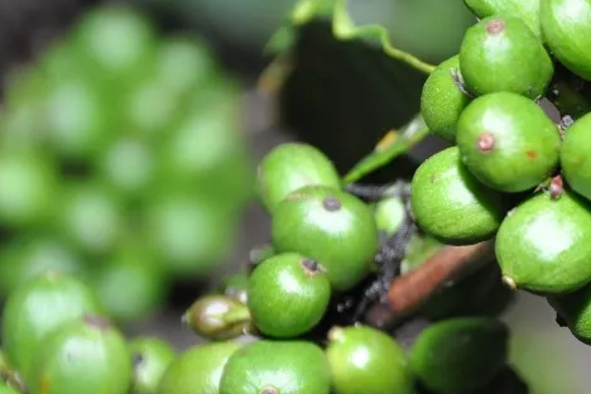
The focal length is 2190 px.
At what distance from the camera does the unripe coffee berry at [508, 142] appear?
The unripe coffee berry at [508, 142] sits about 240 mm away.

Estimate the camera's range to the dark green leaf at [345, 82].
Roughly 311 mm from the viewpoint.

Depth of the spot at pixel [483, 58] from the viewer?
Its depth is about 244 mm.

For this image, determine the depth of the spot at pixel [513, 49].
Its depth is about 244 mm.

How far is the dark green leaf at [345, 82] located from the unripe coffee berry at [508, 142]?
Straight line: 76 mm.

